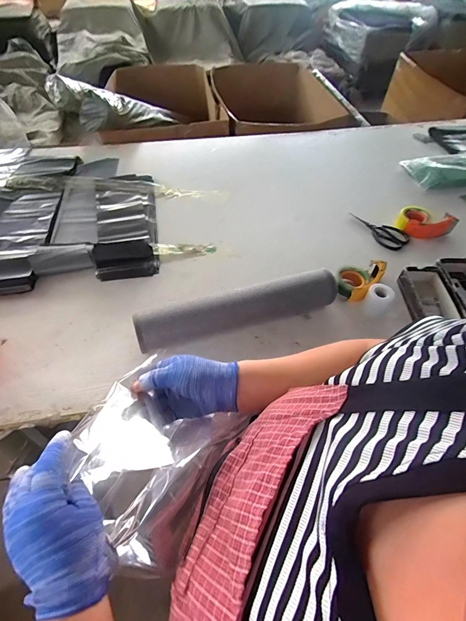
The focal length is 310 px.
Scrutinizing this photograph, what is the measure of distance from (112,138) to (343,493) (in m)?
1.737

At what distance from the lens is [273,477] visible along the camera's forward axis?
0.259 m

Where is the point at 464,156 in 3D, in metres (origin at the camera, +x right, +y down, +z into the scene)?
(0.923, -0.612, 1.253)

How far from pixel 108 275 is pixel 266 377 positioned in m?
0.682

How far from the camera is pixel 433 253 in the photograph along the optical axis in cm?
107.5

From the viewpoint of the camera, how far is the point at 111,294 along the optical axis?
893 millimetres

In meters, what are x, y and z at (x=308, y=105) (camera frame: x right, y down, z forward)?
(0.557, -1.516, 2.327)

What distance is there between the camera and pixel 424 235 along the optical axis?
1.043 m

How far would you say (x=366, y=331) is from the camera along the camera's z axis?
2.665 ft

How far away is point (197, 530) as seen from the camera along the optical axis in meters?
0.297

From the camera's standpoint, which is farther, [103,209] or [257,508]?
[103,209]

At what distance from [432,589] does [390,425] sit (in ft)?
0.303

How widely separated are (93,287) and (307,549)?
850mm

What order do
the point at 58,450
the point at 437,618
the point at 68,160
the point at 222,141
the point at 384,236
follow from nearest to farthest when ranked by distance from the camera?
the point at 437,618, the point at 58,450, the point at 384,236, the point at 68,160, the point at 222,141

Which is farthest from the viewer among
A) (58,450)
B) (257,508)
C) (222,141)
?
(222,141)

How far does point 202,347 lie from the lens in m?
0.732

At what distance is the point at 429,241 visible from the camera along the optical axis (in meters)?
1.054

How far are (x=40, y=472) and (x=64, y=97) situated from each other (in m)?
1.646

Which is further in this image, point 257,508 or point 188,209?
point 188,209

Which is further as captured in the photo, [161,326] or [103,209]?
[103,209]

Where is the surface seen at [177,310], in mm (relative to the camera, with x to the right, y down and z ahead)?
(-126, 0, 719)

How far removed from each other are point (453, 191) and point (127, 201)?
1.213m

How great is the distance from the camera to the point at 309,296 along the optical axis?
0.801 m
